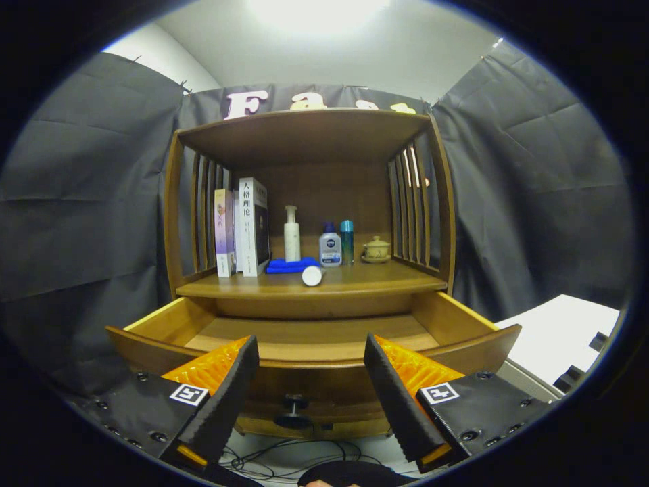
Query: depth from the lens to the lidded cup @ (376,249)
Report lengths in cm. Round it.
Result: 61 cm
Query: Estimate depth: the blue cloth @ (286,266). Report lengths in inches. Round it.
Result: 21 in
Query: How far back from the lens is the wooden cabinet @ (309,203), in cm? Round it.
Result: 69 cm
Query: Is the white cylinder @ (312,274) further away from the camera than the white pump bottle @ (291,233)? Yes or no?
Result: no
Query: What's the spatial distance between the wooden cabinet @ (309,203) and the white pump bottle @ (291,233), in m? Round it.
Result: 0.16 m
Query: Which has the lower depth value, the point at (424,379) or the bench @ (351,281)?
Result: the point at (424,379)
